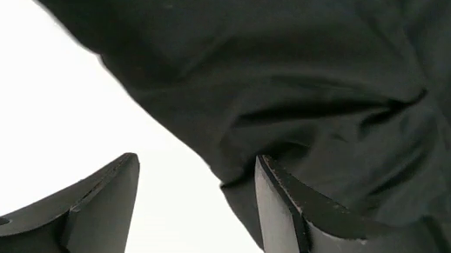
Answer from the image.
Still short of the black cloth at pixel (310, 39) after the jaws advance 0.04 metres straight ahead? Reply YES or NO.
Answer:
YES
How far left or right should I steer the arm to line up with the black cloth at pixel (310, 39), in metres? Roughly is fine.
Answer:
I'd say 0.07 metres to the right.
